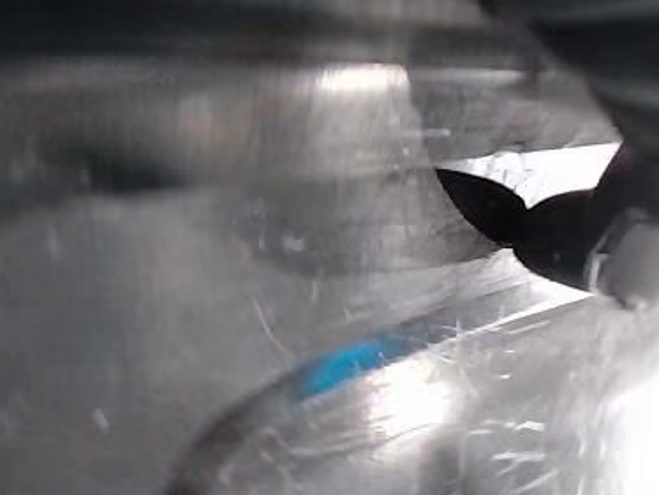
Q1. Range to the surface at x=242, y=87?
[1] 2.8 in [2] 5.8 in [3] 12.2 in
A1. 1

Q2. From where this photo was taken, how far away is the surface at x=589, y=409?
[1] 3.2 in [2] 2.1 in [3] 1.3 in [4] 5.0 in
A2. 4

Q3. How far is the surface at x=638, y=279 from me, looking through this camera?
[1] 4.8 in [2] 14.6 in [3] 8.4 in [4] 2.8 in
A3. 4

